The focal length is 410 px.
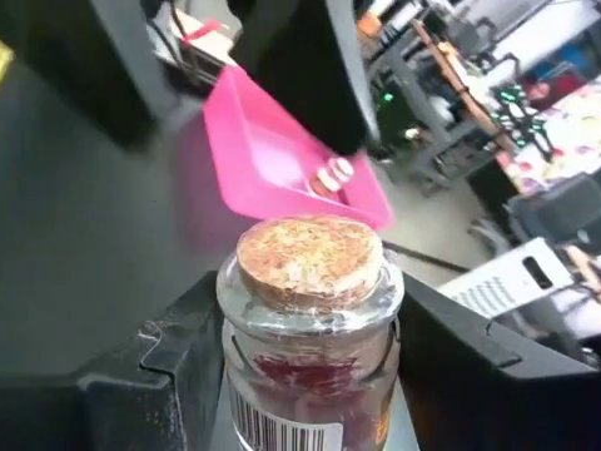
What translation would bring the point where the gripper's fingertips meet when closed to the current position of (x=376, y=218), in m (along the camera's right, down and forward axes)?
(0.097, -0.027, 0.446)

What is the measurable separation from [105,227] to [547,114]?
509.4cm

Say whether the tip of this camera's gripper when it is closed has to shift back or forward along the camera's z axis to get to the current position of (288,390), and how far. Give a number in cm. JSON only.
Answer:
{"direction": "back", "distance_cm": 2.9}

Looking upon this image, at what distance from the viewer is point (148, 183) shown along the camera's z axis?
383 mm

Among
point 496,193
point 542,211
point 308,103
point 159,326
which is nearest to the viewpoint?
point 159,326

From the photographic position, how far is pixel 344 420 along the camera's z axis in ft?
0.28

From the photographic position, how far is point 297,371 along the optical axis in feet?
0.26

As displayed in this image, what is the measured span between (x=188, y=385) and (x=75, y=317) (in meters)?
0.25

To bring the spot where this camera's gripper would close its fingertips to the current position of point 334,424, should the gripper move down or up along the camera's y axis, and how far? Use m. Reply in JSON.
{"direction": "down", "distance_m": 0.022}

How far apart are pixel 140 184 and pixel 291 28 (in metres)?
0.29

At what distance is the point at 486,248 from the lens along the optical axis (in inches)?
163.93

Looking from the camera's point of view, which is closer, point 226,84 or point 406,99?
point 226,84

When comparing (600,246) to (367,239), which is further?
(600,246)

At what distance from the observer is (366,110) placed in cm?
11.3

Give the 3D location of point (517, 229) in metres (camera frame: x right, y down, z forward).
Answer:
(1.961, 0.040, 3.812)

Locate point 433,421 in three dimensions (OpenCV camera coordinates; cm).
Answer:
(2.5, 3.8, 8.0)

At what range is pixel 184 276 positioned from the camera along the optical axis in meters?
0.36

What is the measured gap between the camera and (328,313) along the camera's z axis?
0.08 meters

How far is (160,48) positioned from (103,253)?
289mm

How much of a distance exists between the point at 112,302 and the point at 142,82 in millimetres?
265

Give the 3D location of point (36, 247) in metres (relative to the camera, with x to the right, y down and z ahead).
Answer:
(-0.186, 0.015, 0.275)

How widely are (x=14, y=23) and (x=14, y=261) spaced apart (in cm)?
23.5

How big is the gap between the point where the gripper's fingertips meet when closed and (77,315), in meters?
0.23

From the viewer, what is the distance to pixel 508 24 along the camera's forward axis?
4006 millimetres

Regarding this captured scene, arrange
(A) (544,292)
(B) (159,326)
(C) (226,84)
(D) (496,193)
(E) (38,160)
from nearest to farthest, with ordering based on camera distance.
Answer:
(B) (159,326), (E) (38,160), (C) (226,84), (A) (544,292), (D) (496,193)

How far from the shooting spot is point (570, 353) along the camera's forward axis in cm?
220.8

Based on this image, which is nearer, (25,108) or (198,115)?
(25,108)
